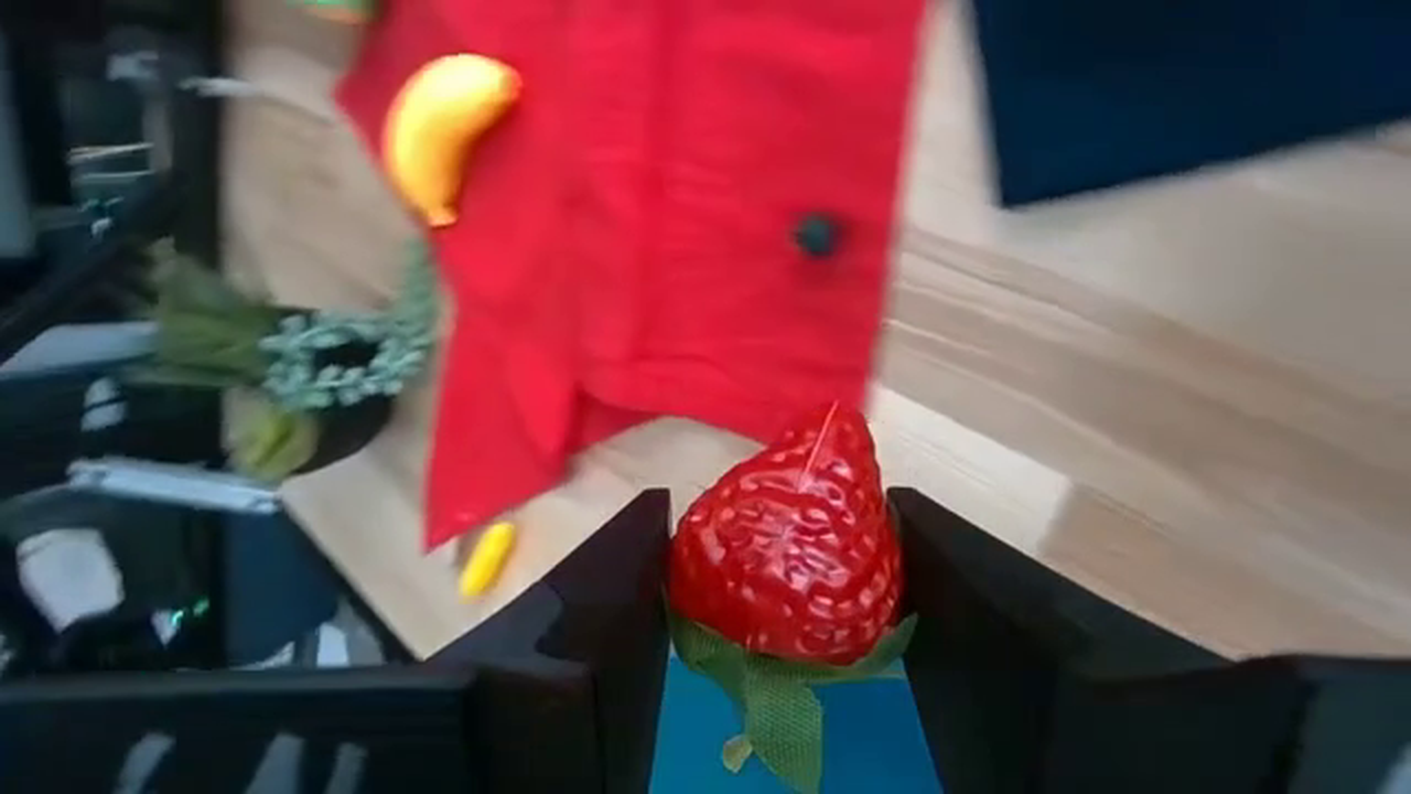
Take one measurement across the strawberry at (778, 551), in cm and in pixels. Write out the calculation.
Physical size ≈ 2.5 cm
Edges: (755, 458), (806, 659)
Size in pixels = √((806 - 755)² + (659 - 458)²) = 207 px
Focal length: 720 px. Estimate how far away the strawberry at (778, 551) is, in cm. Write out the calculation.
Depth = focal length · physical size / size in pixels = 720 · 2.5 / 207 = 8.7 cm
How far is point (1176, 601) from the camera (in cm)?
19.8
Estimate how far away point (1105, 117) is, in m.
0.189
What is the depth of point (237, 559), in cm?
70.4
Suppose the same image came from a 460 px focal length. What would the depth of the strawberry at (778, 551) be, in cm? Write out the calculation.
Depth = focal length · physical size / size in pixels = 460 · 2.5 / 207 = 5.6 cm
